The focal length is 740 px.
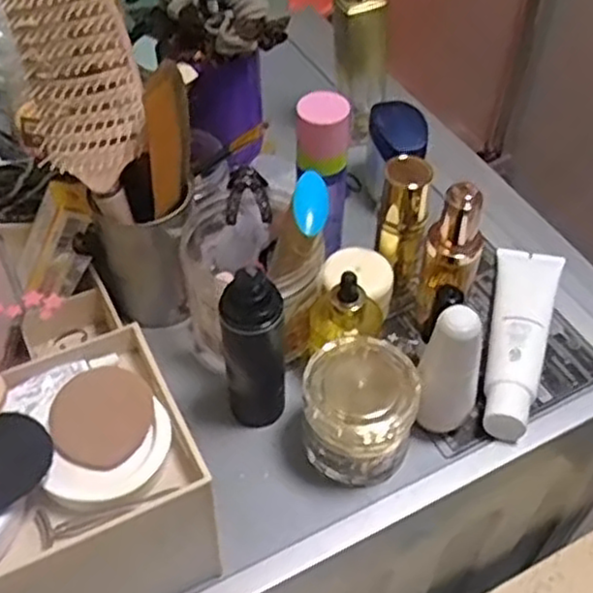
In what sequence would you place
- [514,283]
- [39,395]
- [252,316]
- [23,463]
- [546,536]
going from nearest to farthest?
[23,463] < [39,395] < [252,316] < [514,283] < [546,536]

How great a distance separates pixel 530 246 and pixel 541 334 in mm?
119

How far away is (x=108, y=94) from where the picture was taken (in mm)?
467

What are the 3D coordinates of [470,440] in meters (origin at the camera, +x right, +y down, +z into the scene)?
(0.118, 0.098, 0.507)

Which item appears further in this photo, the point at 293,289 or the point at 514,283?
the point at 514,283

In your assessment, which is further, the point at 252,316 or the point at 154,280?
the point at 154,280

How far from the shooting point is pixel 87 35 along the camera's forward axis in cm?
44.7

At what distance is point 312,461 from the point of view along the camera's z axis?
1.608ft

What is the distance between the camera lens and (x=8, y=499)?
1.134 ft

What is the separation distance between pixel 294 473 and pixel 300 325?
101 millimetres

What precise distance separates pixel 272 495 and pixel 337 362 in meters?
0.101

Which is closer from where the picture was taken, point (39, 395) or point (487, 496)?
point (39, 395)

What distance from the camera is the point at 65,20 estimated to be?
17.35 inches

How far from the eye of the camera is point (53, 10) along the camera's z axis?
1.434ft

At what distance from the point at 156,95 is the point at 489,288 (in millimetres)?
307

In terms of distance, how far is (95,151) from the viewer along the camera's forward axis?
1.557ft

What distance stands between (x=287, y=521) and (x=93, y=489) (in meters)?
0.161

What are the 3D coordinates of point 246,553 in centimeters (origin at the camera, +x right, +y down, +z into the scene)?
(-3.2, 16.3, 46.7)

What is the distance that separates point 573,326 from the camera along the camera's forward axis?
577 millimetres

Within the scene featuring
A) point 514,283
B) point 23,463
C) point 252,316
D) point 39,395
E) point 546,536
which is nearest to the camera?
point 23,463

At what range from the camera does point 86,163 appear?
0.475 metres

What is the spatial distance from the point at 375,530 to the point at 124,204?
27.0 centimetres

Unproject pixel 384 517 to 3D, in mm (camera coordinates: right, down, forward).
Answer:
(56, 142, 476)
